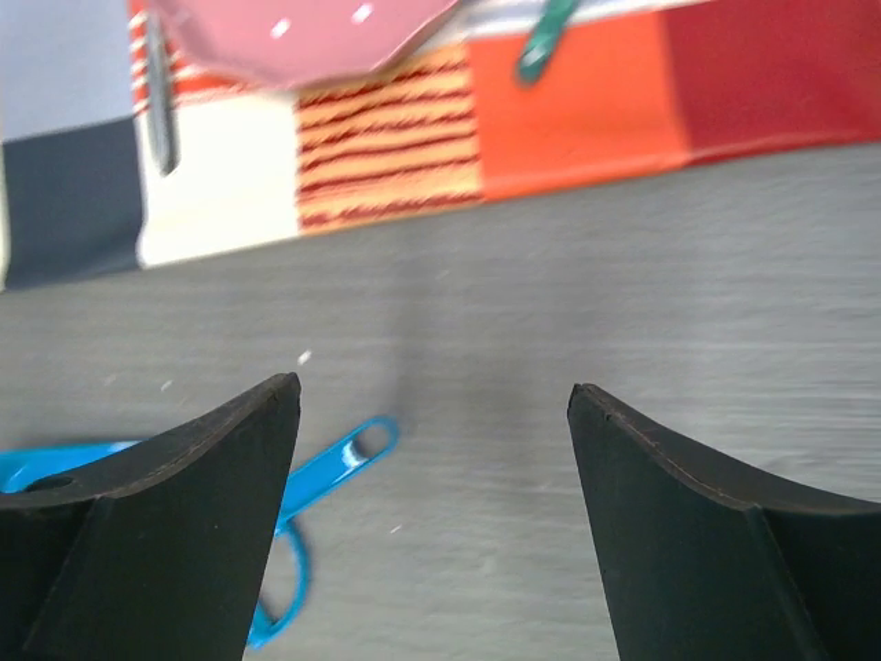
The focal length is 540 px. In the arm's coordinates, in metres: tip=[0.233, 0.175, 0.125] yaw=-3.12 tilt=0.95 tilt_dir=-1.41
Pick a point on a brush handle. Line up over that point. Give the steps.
Brush handle: at (337, 462)
Spot straight below the gripper: (482, 382)
Error right in the picture ≈ -0.071 m
Error up in the picture ≈ -0.039 m
Picture right, in the arm's axes = (cos(yaw), sin(yaw)) = (cos(-3.12), sin(-3.12)) = (-1.000, -0.022)
Picture up, in the arm's axes = (-sin(yaw), cos(yaw)) = (0.022, -1.000)
Move = error right · picture right + error up · picture up = -0.071 · (-1.000, -0.022) + (-0.039) · (0.022, -1.000) = (0.070, 0.041) m
New position = tip + move = (0.233, 0.175) + (0.070, 0.041) = (0.303, 0.216) m
Distance to move = √(0.070² + 0.041²) = 0.081 m
Lined up before moving (within 0.02 m)? 0.081 ≥ 0.02, so no
